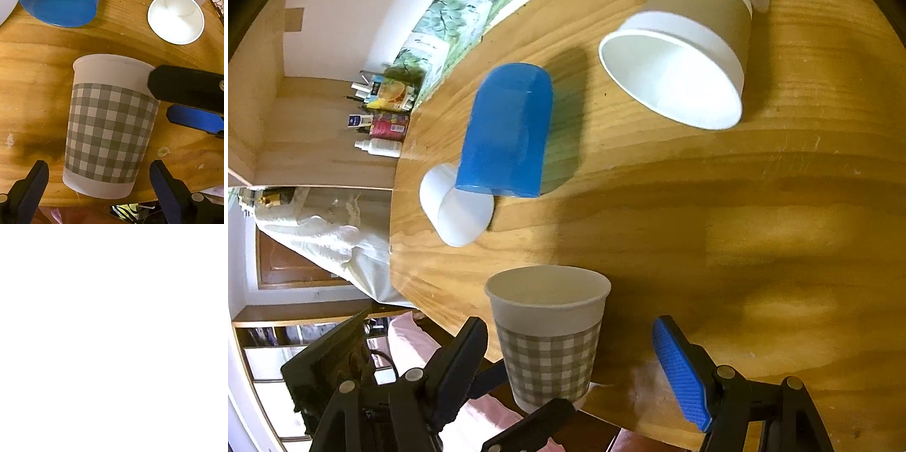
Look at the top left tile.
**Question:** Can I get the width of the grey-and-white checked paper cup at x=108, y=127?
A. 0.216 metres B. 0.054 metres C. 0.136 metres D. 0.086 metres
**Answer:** B

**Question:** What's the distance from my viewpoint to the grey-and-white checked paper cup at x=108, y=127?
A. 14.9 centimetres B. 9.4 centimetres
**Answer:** B

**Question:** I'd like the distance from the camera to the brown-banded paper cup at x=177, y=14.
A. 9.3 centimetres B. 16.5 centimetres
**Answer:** B

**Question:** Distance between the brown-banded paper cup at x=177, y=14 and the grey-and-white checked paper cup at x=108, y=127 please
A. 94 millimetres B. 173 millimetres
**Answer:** B

